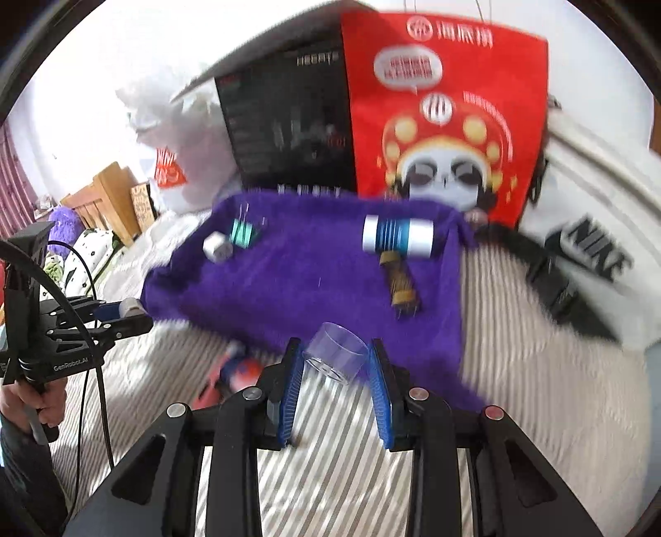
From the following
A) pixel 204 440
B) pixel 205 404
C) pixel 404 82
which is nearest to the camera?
pixel 204 440

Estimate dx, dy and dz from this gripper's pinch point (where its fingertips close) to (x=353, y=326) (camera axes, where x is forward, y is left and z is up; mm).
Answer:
(95, -15, -4)

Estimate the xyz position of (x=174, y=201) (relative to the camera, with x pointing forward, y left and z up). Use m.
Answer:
(0.390, 0.303, 0.148)

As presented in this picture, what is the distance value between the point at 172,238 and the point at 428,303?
422mm

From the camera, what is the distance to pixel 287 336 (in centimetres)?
18.7

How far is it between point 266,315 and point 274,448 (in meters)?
0.185

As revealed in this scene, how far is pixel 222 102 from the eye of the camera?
29.1 cm

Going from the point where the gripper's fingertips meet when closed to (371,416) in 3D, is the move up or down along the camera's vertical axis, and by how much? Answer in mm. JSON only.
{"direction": "down", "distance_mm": 66}

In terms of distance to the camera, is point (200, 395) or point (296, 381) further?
point (200, 395)

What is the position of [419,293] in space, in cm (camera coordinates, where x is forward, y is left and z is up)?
(23.9, -8.2, -1.2)

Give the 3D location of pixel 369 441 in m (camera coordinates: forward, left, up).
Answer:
(0.159, -0.025, -0.118)

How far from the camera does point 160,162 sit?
0.324 m

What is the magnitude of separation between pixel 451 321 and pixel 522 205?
0.206 meters

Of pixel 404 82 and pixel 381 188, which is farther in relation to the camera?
pixel 381 188

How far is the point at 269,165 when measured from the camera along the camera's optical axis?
0.363 metres

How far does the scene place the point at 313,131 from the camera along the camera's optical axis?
0.985ft

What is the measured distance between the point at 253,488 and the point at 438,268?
0.256 metres

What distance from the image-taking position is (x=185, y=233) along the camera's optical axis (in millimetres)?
387

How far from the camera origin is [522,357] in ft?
0.593

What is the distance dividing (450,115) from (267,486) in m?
0.384

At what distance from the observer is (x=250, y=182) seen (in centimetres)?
39.9

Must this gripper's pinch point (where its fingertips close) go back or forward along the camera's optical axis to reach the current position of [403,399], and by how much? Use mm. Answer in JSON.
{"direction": "back", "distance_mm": 52}

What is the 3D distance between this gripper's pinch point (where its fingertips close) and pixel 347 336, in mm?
24

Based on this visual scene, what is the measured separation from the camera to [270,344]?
19.4 cm

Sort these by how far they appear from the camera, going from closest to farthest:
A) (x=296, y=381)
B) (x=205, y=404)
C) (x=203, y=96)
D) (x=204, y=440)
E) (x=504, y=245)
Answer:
(x=204, y=440), (x=296, y=381), (x=205, y=404), (x=504, y=245), (x=203, y=96)

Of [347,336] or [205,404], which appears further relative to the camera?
[205,404]

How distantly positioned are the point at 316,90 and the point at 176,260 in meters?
0.278
